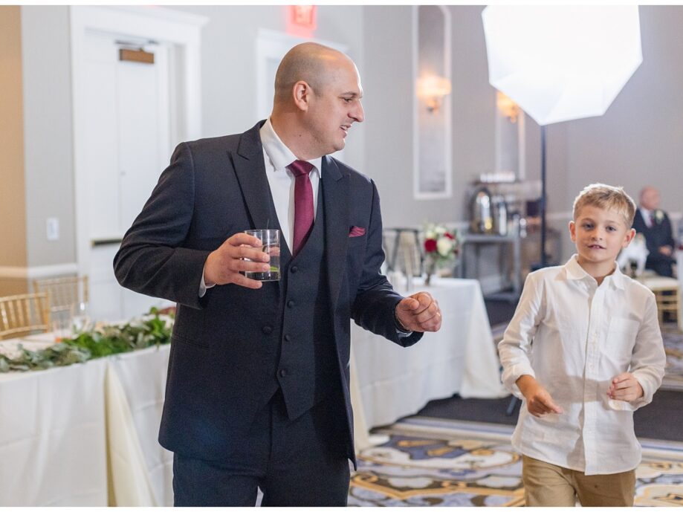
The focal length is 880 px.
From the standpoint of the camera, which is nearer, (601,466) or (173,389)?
(173,389)

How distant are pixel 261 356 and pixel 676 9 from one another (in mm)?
12620

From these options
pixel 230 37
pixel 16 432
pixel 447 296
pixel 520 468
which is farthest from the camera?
pixel 230 37

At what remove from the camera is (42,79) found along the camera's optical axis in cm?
567

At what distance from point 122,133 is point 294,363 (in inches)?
196

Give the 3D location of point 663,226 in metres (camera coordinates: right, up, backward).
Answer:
(3.49, 0.32, -9.55)

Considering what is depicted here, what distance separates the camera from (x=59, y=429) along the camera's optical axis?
3121 millimetres

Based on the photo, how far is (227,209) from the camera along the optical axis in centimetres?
188

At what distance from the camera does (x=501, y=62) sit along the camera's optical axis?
4.49m

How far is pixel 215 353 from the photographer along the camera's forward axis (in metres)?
1.88

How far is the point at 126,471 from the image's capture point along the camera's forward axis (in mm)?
3305

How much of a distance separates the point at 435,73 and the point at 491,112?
1.74 m

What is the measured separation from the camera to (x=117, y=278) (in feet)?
6.18

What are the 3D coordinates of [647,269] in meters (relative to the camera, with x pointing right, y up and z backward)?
(3.37, -0.15, -9.68)

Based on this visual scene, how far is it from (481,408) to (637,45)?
99.9 inches

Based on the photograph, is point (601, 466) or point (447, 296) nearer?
point (601, 466)

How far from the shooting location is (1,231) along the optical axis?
5.74 metres

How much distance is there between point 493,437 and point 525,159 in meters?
8.61

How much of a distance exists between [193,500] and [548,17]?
10.4 ft

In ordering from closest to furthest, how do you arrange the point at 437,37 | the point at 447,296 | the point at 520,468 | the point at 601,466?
the point at 601,466 < the point at 520,468 < the point at 447,296 < the point at 437,37

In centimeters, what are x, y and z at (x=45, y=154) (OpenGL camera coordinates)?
(-190, 66, -573)

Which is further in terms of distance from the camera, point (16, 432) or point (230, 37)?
point (230, 37)

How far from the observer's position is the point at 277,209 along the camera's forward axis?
1925 millimetres
